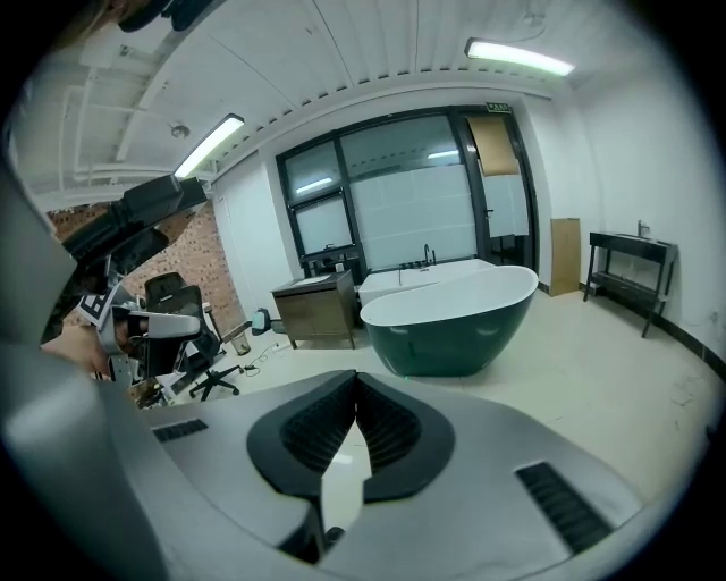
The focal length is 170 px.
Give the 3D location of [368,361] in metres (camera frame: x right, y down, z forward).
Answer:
(0.070, 0.627, 1.455)

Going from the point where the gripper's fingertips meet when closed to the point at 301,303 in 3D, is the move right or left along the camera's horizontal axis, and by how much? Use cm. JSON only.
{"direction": "left", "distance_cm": 56.7}

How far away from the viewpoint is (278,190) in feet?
6.823

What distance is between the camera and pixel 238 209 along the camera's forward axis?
213.2 centimetres

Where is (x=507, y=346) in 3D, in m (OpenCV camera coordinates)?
(1.232, 0.468, 1.137)

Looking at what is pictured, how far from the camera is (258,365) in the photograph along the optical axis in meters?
1.656

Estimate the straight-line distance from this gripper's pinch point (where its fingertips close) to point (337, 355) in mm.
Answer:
1647

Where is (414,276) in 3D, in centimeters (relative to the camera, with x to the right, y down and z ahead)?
(64.5, -17.1, 197.5)

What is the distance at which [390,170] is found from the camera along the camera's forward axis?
1.873 meters

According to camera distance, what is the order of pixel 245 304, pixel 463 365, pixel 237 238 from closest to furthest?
pixel 463 365, pixel 237 238, pixel 245 304

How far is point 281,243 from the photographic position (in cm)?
213.2

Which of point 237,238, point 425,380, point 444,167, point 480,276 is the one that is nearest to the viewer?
point 425,380

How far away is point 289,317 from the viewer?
67.36 inches

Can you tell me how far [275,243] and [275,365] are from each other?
155.9cm

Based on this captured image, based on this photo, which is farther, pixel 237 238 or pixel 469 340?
pixel 237 238

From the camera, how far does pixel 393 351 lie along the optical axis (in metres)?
1.091

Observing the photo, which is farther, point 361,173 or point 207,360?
point 361,173

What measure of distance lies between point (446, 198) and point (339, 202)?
4.459 feet

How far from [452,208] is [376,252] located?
1.129 meters

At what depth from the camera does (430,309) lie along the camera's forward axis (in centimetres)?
139.7

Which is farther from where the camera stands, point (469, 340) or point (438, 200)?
point (438, 200)

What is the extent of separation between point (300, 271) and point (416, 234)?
67.00 inches

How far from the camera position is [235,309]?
2.625 m

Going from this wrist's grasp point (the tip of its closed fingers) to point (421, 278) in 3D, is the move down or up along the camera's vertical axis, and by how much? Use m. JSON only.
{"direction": "up", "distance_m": 0.192}

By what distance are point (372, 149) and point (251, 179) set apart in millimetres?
1716

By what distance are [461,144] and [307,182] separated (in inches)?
81.73

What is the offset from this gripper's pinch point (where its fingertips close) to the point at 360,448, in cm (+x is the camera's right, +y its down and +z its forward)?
(0.7, 81.5, 63.7)
